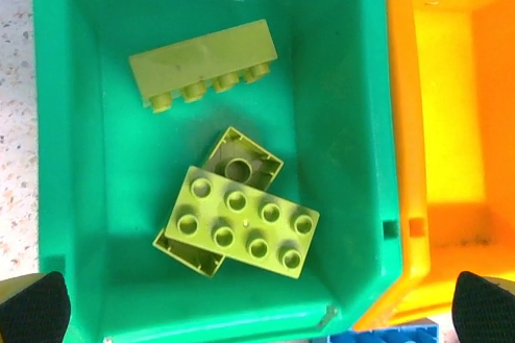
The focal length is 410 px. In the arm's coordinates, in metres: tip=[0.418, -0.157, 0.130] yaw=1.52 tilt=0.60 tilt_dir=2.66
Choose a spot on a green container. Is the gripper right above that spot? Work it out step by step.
Green container: pixel (67, 159)
Going straight down, the gripper lands at: (209, 240)
Offset right in the picture ≈ -0.050 m
Offset up in the picture ≈ 0.033 m
Picture right, in the arm's axes = (cos(yaw), sin(yaw)) = (cos(1.52), sin(1.52)) = (0.051, 0.999)
Picture up, in the arm's axes = (-sin(yaw), cos(yaw)) = (-0.999, 0.051)
Move = offset right × picture right + offset up × picture up = -0.050 × (0.051, 0.999) + 0.033 × (-0.999, 0.051) = (-0.036, -0.048) m
Target = tip + move = (0.418, -0.157) + (-0.036, -0.048) = (0.382, -0.205) m
Length of the move = √((-0.036)² + (-0.048)²) = 0.060 m
Lined up (within 0.02 m)? 0.060 ≥ 0.02, so no
